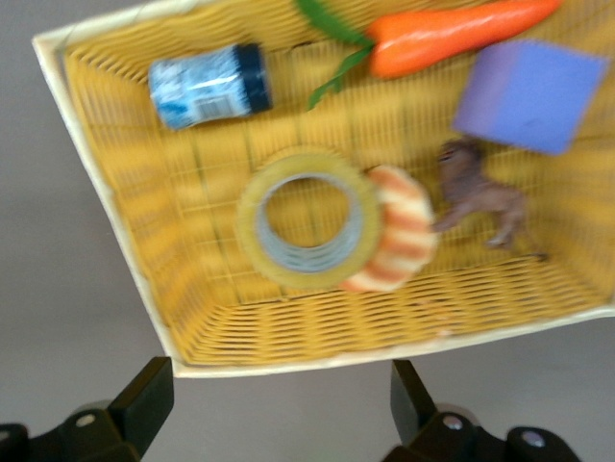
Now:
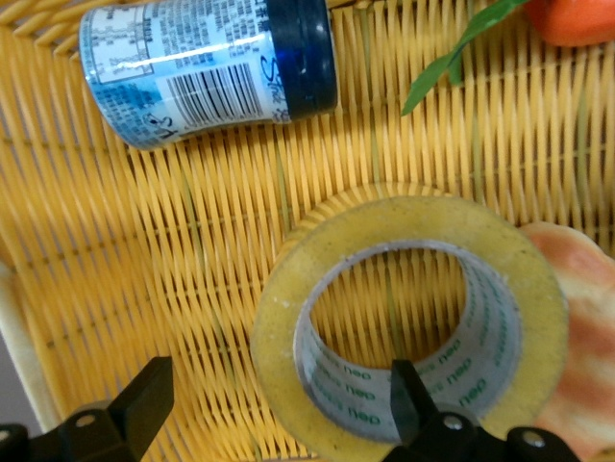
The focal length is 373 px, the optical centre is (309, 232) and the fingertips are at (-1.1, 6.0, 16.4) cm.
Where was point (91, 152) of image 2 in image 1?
[143, 130]
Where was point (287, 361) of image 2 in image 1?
[252, 232]
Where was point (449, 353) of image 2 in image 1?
[339, 235]
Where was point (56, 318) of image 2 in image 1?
[134, 218]
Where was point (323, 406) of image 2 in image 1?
[271, 255]
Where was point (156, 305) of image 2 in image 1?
[178, 215]
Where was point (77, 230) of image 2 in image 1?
[139, 172]
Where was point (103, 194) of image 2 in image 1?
[150, 153]
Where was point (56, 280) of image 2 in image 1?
[132, 199]
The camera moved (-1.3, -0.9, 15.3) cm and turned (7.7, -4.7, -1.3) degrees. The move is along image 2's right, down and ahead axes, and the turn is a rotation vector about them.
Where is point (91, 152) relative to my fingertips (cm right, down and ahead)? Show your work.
Same point in image 1: (143, 130)
Lens distortion: small
Corrected for the turn = (143, 130) rotated by (-7.7, 4.7, 1.3) degrees = (184, 181)
Parallax in x = 184 - 91 = 93 px
Pixels from centre = 184 - 309 = -125 px
Depth = (focal length * move right - pixels from centre * move ahead) / parallax = (373 * (-1.3) - (-125) * 15.3) / 93 = (-484.9 - (-1912.5)) / 93 = 1427.6 / 93 = 15.4 cm
Right of the camera = (x - centre x) * depth / focal length = (91 - 309) * 15.4 / 373 = -9.0 cm
Down from the camera = (y - centre y) * depth / focal length = (152 - 232) * 15.4 / 373 = -3.3 cm
Offset = (right, down, depth) - fingertips = (-9.0, -3.3, 15.4) - (-1.1, 6.0, 16.4) = (-7.9, -9.3, -1.0) cm
Is that point where the fingertips would close? no
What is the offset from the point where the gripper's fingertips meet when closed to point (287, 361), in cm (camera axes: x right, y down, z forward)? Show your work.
Same point in image 1: (252, 232)
Lens distortion: small
Corrected for the turn = (252, 232) rotated by (-7.7, 4.7, 1.3) degrees = (282, 281)
Parallax in y = 281 - 361 = -80 px
Pixels from centre = 281 - 232 = 49 px
Depth = (focal length * move down - pixels from centre * move ahead) / parallax = (373 * (-0.9) - 49 * 15.3) / (-80) = (-335.7 - 749.7) / (-80) = -1085.4 / (-80) = 13.6 cm
Right of the camera = (x - centre x) * depth / focal length = (287 - 309) * 13.6 / 373 = -0.8 cm
Down from the camera = (y - centre y) * depth / focal length = (361 - 232) * 13.6 / 373 = 4.7 cm
Offset = (right, down, depth) - fingertips = (-0.8, 4.7, 13.6) - (-1.1, 6.0, 16.4) = (0.3, -1.3, -2.8) cm
Is that point where the fingertips would close? maybe
